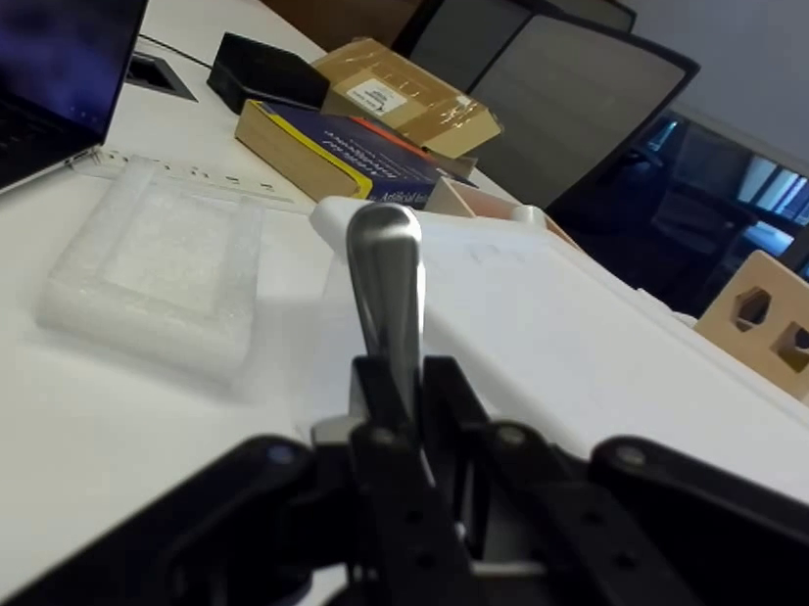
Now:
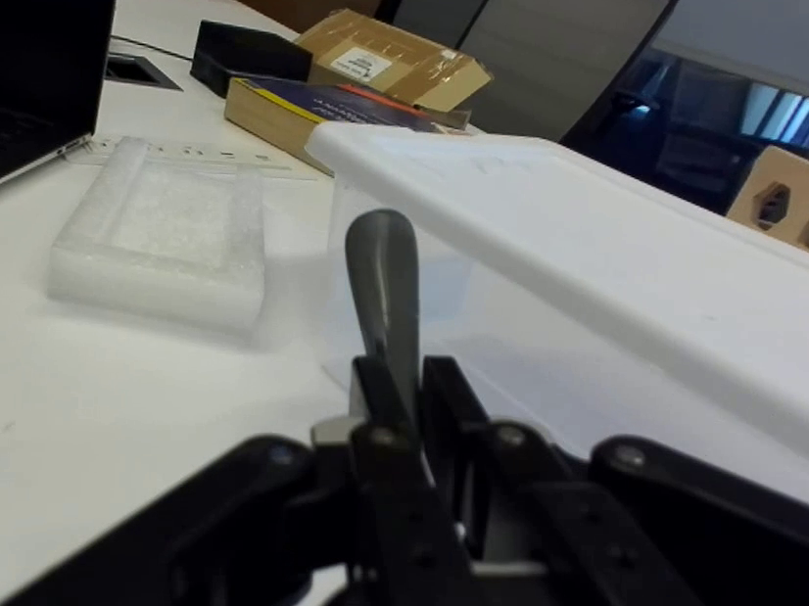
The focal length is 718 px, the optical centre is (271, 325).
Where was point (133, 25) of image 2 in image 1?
[158, 24]
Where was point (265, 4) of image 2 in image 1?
[290, 9]
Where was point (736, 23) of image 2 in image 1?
[747, 95]
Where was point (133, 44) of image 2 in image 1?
[155, 44]
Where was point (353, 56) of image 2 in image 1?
[369, 87]
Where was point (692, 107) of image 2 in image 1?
[694, 167]
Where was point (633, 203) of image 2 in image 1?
[617, 308]
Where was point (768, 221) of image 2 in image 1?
[747, 321]
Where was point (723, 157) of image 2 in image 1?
[717, 221]
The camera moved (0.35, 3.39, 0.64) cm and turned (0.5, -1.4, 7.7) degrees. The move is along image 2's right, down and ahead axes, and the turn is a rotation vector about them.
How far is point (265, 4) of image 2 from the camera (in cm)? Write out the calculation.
In image 1: (290, 9)
Lens distortion: small
With the camera's turn undone = (290, 9) rotated by (-0.5, 1.4, -7.7) degrees = (265, 15)
Disparity in y = 15 - 4 = 11 px
Pixels from centre = 15 - 325 = -310 px
Depth = (focal length × move down - pixels from centre × move ahead) / disparity = (718 × 3.39 - (-310) × 0.64) / 11 = (2434.02 - (-198.4)) / 11 = 2632.42 / 11 = 239.3 cm
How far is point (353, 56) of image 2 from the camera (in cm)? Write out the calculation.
In image 1: (369, 87)
Lens distortion: small
With the camera's turn undone = (369, 87) rotated by (-0.5, 1.4, -7.7) degrees = (354, 81)
Disparity in y = 81 - 56 = 25 px
Pixels from centre = 81 - 325 = -244 px
Depth = (focal length × move down - pixels from centre × move ahead) / disparity = (718 × 3.39 - (-244) × 0.64) / 25 = (2434.02 - (-156.16)) / 25 = 2590.18 / 25 = 103.6 cm
